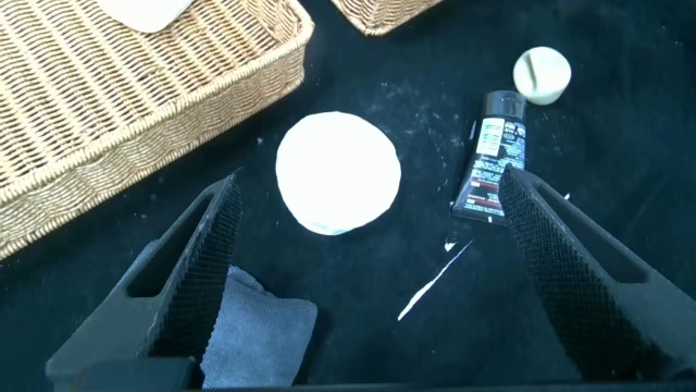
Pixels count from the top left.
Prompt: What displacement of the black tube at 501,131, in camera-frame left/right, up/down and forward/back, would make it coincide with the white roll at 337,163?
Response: 15.6 centimetres to the left; 3.5 centimetres down; 4.4 centimetres back

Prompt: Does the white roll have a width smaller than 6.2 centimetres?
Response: no

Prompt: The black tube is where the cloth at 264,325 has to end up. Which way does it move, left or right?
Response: right

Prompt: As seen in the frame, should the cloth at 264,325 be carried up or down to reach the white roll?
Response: up

